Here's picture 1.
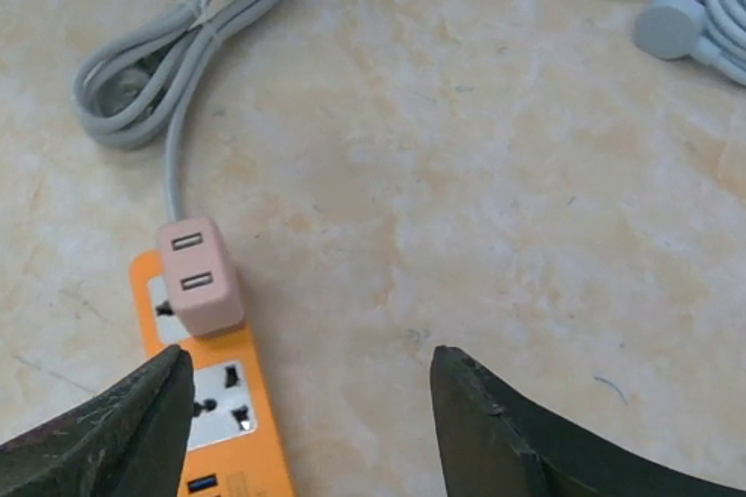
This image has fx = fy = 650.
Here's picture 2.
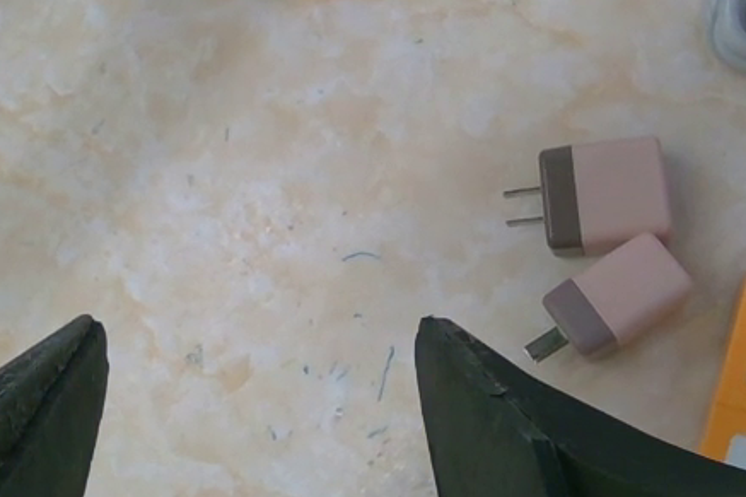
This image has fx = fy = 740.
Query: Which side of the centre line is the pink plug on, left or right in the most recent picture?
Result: right
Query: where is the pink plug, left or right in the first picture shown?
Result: left
